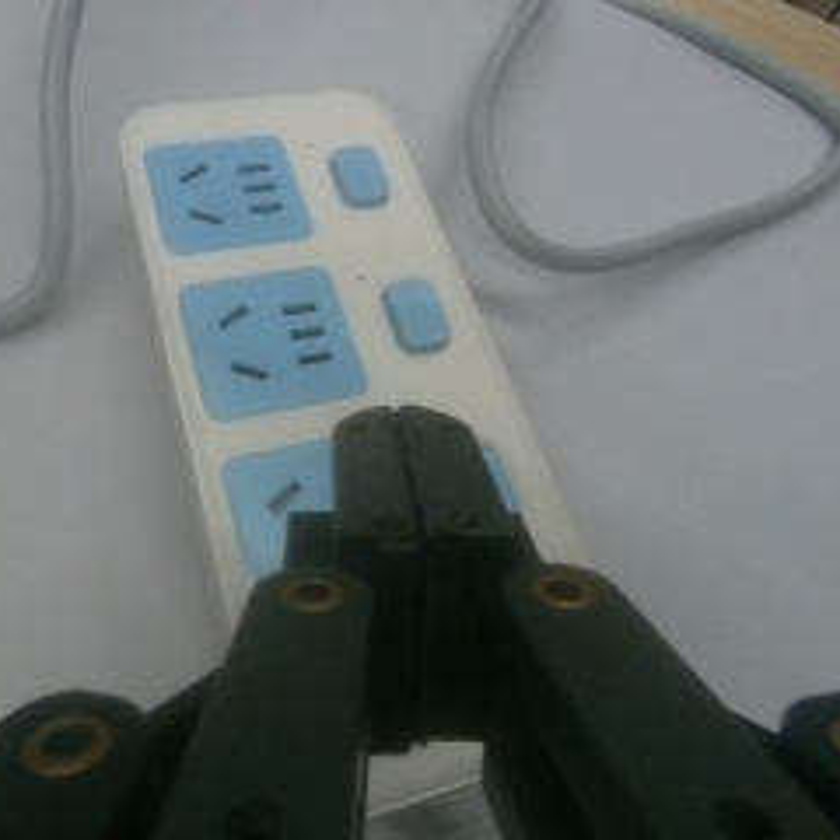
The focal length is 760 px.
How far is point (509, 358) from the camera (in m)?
0.201
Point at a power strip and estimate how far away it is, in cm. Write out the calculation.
Position in the image: (320, 323)
Edges: (174, 379), (474, 310)
Span in pixels = √((474 - 174)² + (379 - 310)²) = 308 px
Physical span ≈ 6.8 cm
Depth = focal length × physical span / span in pixels = 760 × 6.8 / 308 = 16.8 cm
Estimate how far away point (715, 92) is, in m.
0.268
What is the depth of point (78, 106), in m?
0.221
